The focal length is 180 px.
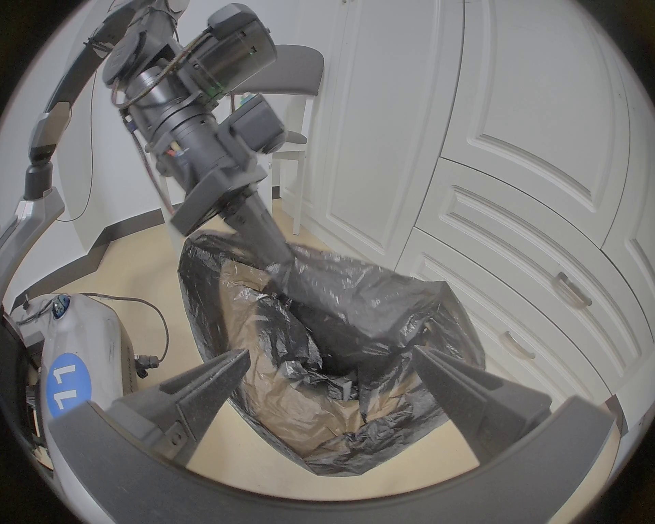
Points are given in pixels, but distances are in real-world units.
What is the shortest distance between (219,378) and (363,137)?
0.601m

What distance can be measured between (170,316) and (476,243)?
0.815m

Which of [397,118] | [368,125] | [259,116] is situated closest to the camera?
[259,116]

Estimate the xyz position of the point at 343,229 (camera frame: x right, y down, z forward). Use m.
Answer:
(0.060, -0.123, 0.657)

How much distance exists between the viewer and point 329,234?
0.745m

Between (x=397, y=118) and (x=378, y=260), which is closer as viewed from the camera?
(x=397, y=118)

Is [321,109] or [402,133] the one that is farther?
[321,109]

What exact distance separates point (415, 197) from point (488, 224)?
185 millimetres

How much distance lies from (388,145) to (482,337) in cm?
55.8

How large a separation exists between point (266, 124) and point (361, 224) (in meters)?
0.497

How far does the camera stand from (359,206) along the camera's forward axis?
558 mm

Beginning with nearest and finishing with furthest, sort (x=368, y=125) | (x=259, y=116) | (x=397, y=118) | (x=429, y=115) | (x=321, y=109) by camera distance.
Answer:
(x=259, y=116), (x=429, y=115), (x=397, y=118), (x=368, y=125), (x=321, y=109)

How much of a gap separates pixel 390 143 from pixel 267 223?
1.451 ft

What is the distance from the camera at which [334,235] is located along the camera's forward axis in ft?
2.367

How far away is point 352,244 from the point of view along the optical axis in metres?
0.640

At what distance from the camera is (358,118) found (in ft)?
1.458

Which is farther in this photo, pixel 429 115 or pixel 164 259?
pixel 164 259

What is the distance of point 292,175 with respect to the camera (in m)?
0.827

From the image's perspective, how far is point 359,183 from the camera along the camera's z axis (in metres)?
0.529

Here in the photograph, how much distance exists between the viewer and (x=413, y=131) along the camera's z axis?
343 millimetres

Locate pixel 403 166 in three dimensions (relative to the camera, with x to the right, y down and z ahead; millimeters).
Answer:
(195, -244, 398)

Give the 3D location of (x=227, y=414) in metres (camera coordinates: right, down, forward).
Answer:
(-0.218, 0.331, 0.278)

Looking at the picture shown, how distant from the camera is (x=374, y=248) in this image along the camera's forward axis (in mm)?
563
